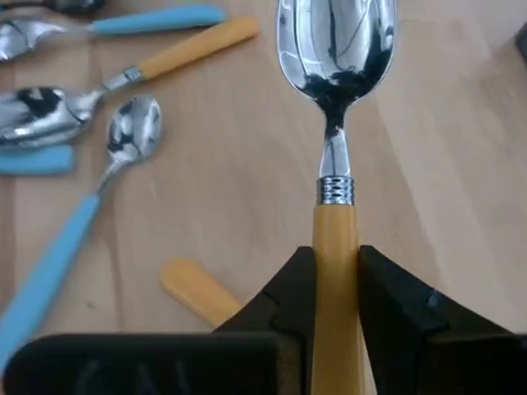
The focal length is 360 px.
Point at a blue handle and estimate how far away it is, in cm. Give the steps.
Location: (18, 324)
Edge pixels: (28, 275), (56, 294)
Apparent size = √((56 - 28)² + (294 - 275)²) = 34 px
Actual size ≈ 1.6 cm
Depth = focal length × actual size / apparent size = 360 × 1.6 / 34 = 16.9 cm
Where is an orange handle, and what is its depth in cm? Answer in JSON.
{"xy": [237, 29], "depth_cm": 25.6}
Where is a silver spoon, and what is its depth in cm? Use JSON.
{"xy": [135, 125], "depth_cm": 20.7}
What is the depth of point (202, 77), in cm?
24.2
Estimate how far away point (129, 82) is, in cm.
22.3
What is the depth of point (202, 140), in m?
0.225
